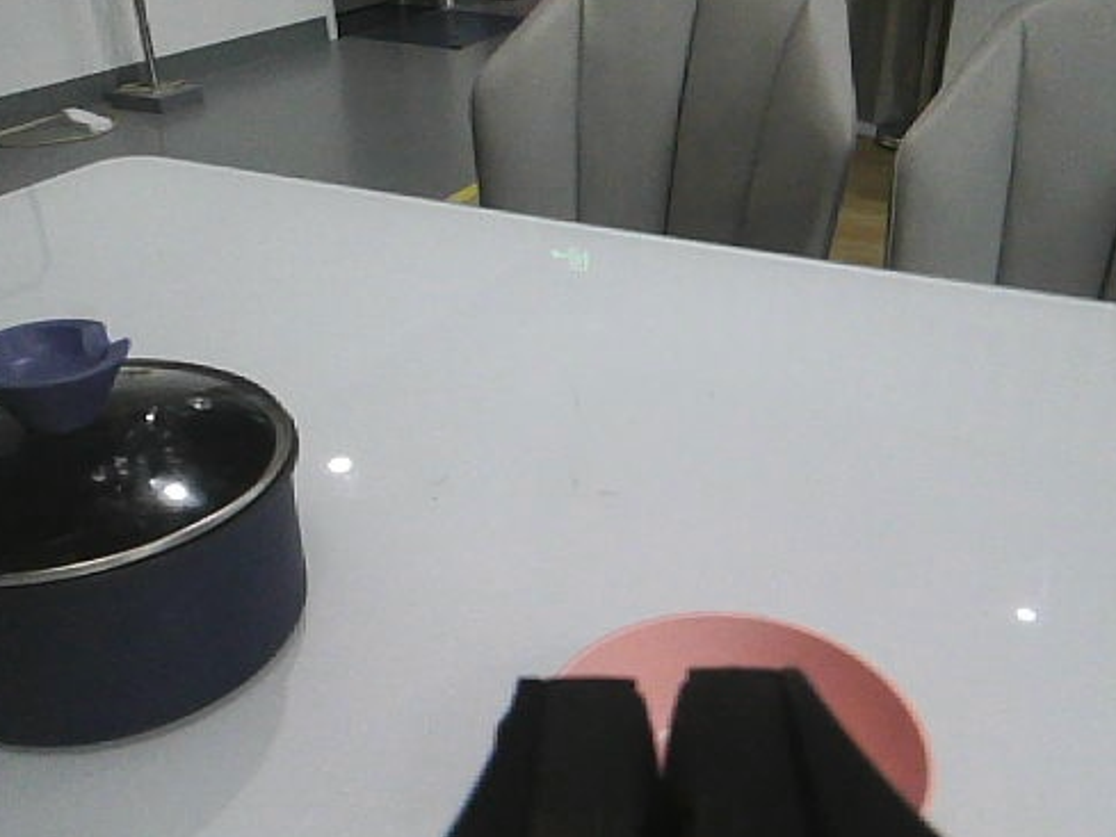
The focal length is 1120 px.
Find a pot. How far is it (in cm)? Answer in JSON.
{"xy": [119, 619], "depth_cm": 40.3}
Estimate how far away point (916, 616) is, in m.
0.52
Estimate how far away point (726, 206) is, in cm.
136.4
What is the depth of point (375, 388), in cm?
70.5
